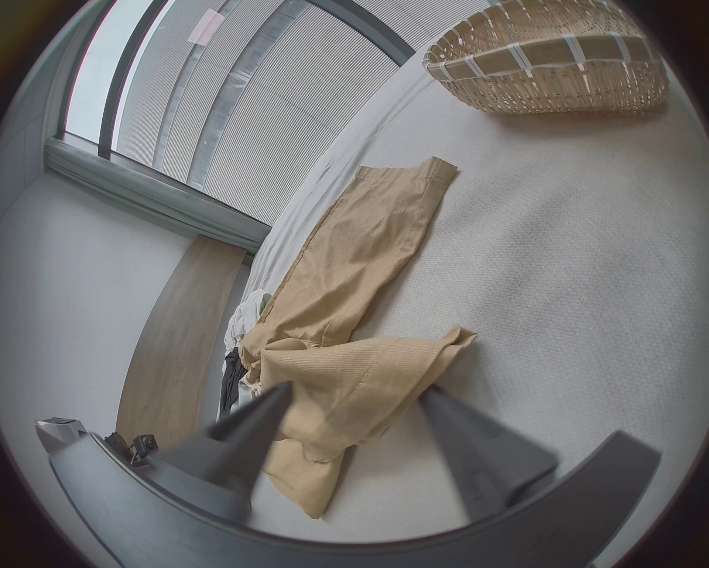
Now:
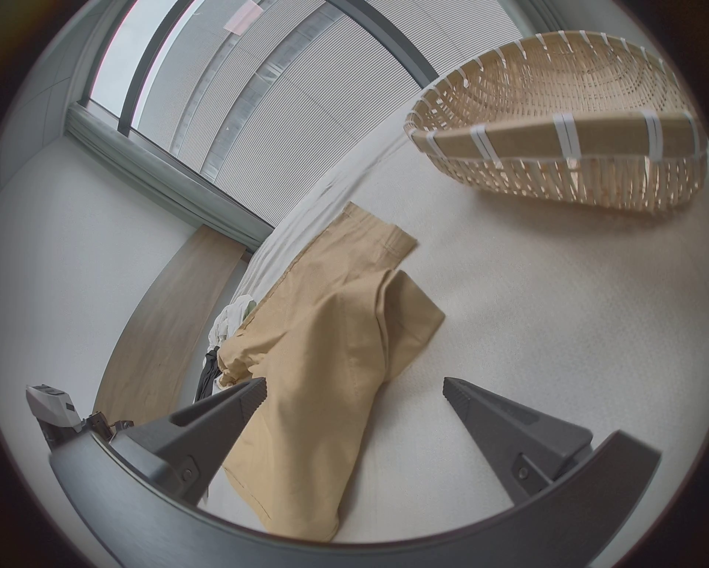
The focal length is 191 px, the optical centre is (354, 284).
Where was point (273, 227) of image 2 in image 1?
[270, 225]
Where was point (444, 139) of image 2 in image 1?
[483, 58]
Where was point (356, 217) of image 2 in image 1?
[374, 177]
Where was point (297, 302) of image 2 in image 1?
[330, 264]
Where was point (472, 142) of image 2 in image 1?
[510, 55]
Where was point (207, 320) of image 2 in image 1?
[219, 328]
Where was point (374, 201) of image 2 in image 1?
[389, 157]
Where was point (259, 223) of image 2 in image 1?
[256, 224]
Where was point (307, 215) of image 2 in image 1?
[309, 199]
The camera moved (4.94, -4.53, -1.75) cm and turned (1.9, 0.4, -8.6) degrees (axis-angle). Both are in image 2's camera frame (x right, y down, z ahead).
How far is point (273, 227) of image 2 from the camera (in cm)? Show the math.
In image 1: (270, 225)
Lens distortion: small
Without the rotation = (270, 225) rotated by (-1.9, -0.4, 8.6) degrees = (279, 220)
Parallax in y = 220 - 227 = -7 px, too small to triangulate
Estimated depth: about 128.6 cm
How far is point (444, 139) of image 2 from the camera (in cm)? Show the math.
In image 1: (483, 58)
Lens distortion: too large to triangulate
Estimated depth: about 7.5 cm
